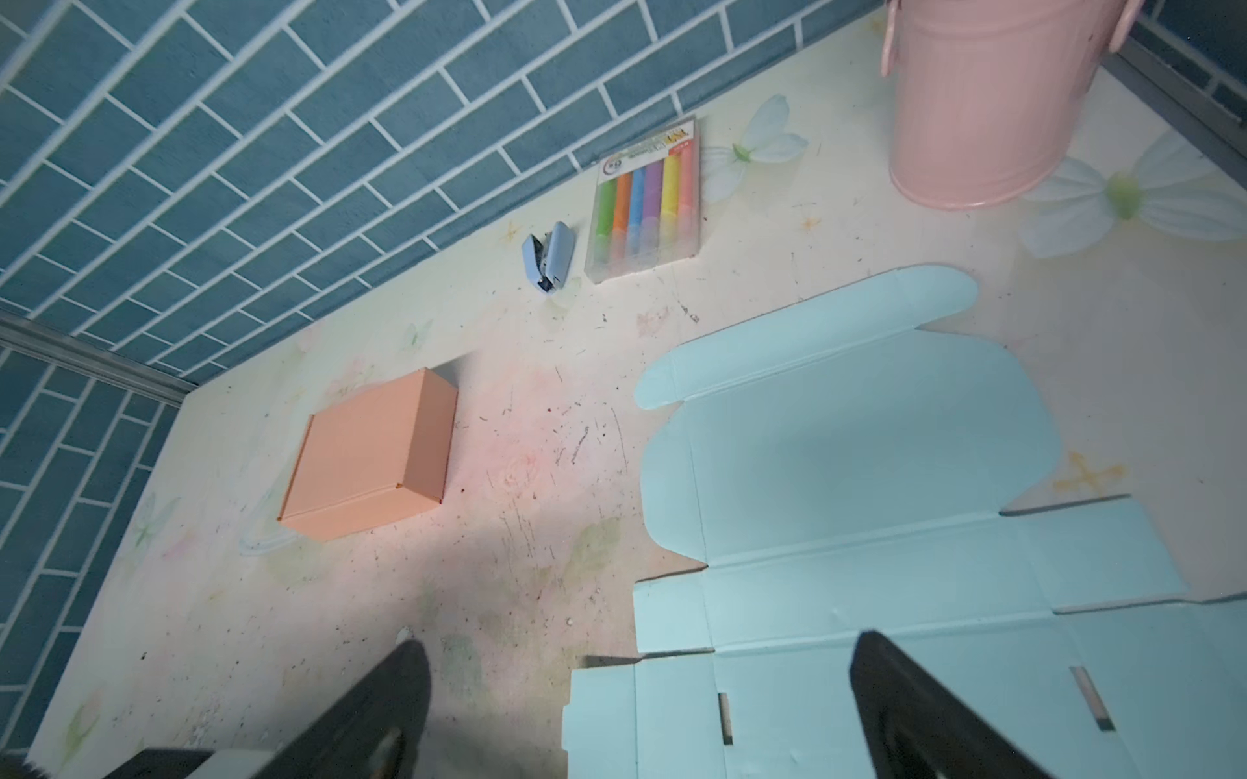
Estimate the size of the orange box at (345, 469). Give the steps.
Real size ≈ 16.2 cm
Edges: (287, 491), (452, 429)
Apparent size = √((452 − 287)² + (491 − 429)²) = 176 px
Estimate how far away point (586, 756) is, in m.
0.243
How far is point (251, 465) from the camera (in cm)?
54.0
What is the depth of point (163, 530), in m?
0.570
